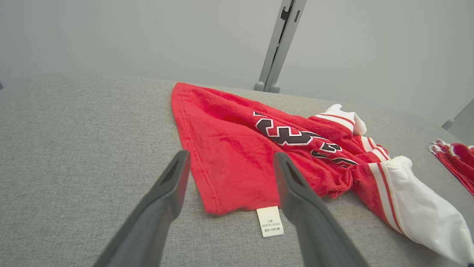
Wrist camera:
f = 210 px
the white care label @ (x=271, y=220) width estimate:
2.4 centimetres
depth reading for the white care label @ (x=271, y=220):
23.1 centimetres
